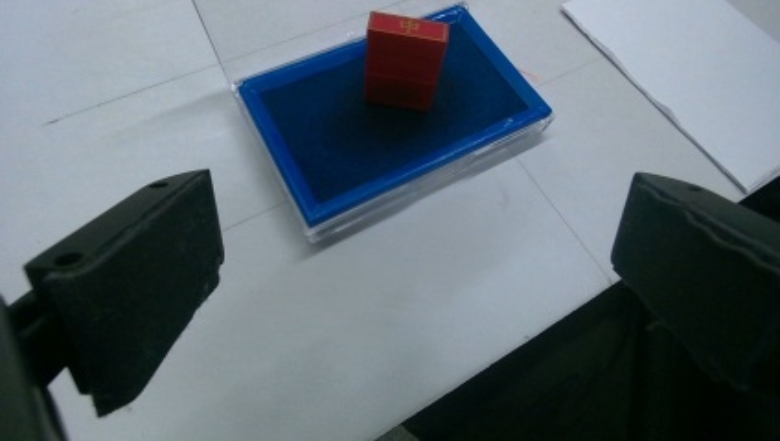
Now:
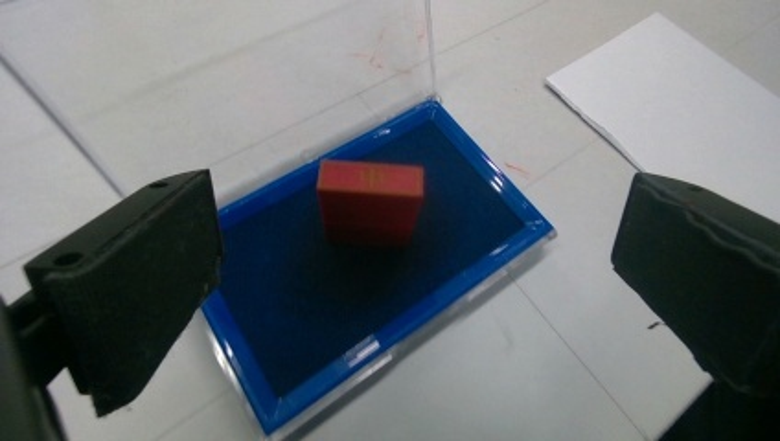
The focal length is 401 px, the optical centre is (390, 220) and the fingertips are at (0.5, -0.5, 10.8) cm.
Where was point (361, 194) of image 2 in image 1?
[400, 36]
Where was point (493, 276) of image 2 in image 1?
[499, 141]
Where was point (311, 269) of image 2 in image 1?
[351, 120]
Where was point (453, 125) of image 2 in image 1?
[475, 27]
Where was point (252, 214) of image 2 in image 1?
[306, 77]
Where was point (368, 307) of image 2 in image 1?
[394, 151]
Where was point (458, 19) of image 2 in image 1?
out of view
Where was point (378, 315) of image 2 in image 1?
[401, 158]
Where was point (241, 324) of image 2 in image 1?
[293, 152]
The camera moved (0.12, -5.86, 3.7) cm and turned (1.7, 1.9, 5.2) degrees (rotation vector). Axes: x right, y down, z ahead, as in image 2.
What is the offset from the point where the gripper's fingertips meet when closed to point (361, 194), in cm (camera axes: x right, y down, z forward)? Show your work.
Same point in image 1: (400, 36)
Lens distortion: small
With the camera's turn undone = (400, 36) rotated by (-1.7, -1.9, -5.2) degrees = (371, 51)
Shift in y = 51 - 194 = -143 px
Pixels from centre = 51 - 220 = -169 px
Depth = (focal length * move down - pixels from centre * move ahead) / shift = (401 * (-5.86) - (-169) * 3.7) / (-143) = (-2349.86 - (-625.3)) / (-143) = -1724.56 / (-143) = 12.1 cm
Right of the camera = (x - centre x) * depth / focal length = (361 - 390) * 12.1 / 401 = -0.9 cm
Down from the camera = (y - centre y) * depth / focal length = (194 - 220) * 12.1 / 401 = -0.8 cm
From the fingertips = (right, down, depth) - fingertips = (-0.9, -0.8, 12.1) - (0.5, -0.5, 10.8) = (-1.4, -0.3, 1.3) cm
If I closed now, would that point be between the fingertips? maybe
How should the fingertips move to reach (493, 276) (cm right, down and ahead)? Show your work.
Same point in image 1: (499, 141)
Lens distortion: small
With the camera's turn undone = (499, 141) rotated by (-1.7, -1.9, -5.2) degrees = (477, 145)
Shift in y = 145 - 276 = -131 px
Pixels from centre = 145 - 220 = -75 px
Depth = (focal length * move down - pixels from centre * move ahead) / shift = (401 * (-5.86) - (-75) * 3.7) / (-131) = (-2349.86 - (-277.5)) / (-131) = -2072.36 / (-131) = 15.8 cm
Right of the camera = (x - centre x) * depth / focal length = (493 - 390) * 15.8 / 401 = 4.1 cm
Down from the camera = (y - centre y) * depth / focal length = (276 - 220) * 15.8 / 401 = 2.2 cm
From the fingertips = (right, down, depth) - fingertips = (4.1, 2.2, 15.8) - (0.5, -0.5, 10.8) = (3.6, 2.7, 5.0) cm
If I closed now, would that point be between the fingertips? no
